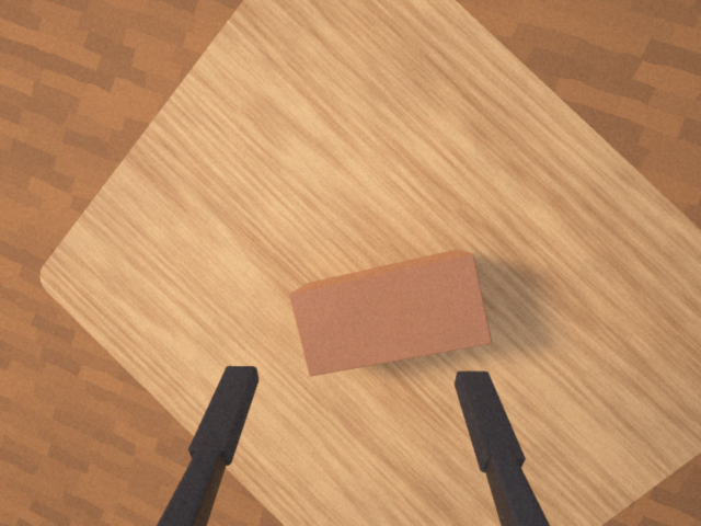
Prompt: Which of the surface at (167, 293) and the box seen at (391, 312) is at the front, depth-wise?
Response: the box seen at (391, 312)

Prompt: For my depth test, please say which of the surface at (147, 437) and the surface at (647, 251) is the farther object.
Response: the surface at (147, 437)

Prompt: is the surface at (450, 138) further away than 530 millimetres from cam
Response: no

